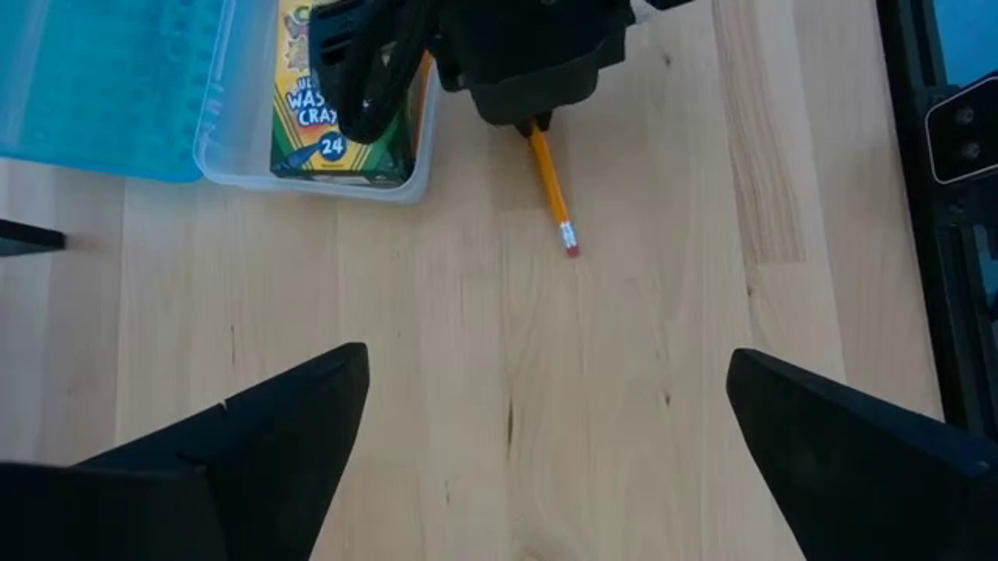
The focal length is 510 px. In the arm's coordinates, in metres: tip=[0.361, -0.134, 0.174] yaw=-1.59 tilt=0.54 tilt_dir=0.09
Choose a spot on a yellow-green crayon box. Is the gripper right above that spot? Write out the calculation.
Yellow-green crayon box: pixel (314, 155)
Going straight down, the gripper lands at: (544, 380)
Offset right in the picture ≈ -0.121 m
Offset up in the picture ≈ 0.118 m
Picture right, in the arm's axes = (cos(yaw), sin(yaw)) = (cos(-1.59), sin(-1.59)) = (-0.019, -1.000)
Picture up, in the arm's axes = (-sin(yaw), cos(yaw)) = (1.000, -0.019)
Move = offset right × picture right + offset up × picture up = -0.121 × (-0.019, -1.000) + 0.118 × (1.000, -0.019) = (0.120, 0.119) m
New position = tip + move = (0.361, -0.134) + (0.120, 0.119) = (0.481, -0.015) m
Length of the move = √(0.120² + 0.119²) = 0.169 m
Lined up (within 0.02 m)? 0.169 ≥ 0.02, so no
